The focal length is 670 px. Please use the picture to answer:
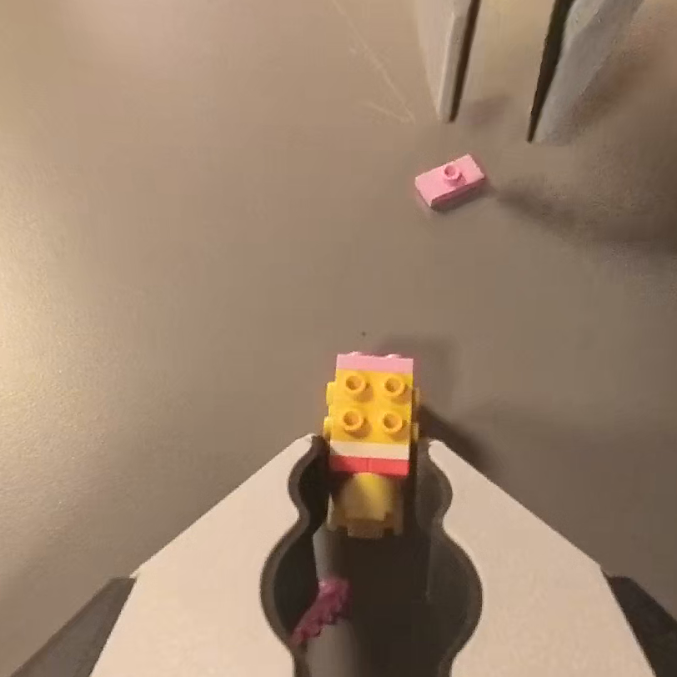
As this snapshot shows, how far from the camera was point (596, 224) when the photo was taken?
184 millimetres

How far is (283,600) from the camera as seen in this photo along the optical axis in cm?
9.3

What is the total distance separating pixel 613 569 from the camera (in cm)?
13.6

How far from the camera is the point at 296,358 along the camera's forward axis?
6.56 inches

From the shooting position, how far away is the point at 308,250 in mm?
183

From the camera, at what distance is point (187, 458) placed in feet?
0.506

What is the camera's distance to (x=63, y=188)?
195mm
